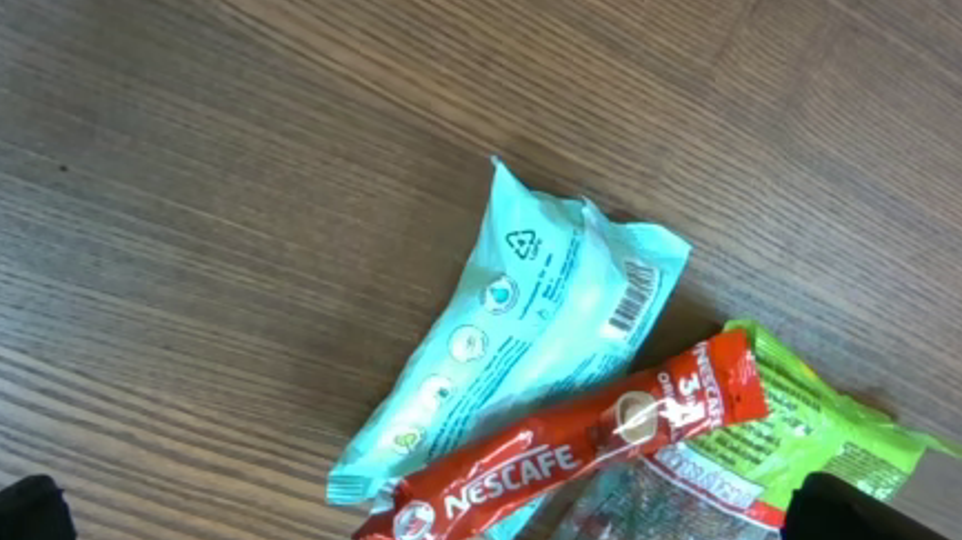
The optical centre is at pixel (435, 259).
### What move, in inches along the camera axes (x right, y down, z forward), would bring the gripper's fingertips exactly to the teal packet?
(1.8, -1.1, 5.2)

### Compute the offset of the barcode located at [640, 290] from the fingertips (where they meet when closed) in the camera frame, x right, y down, z forward, in inches.
(2.8, -0.9, 5.7)

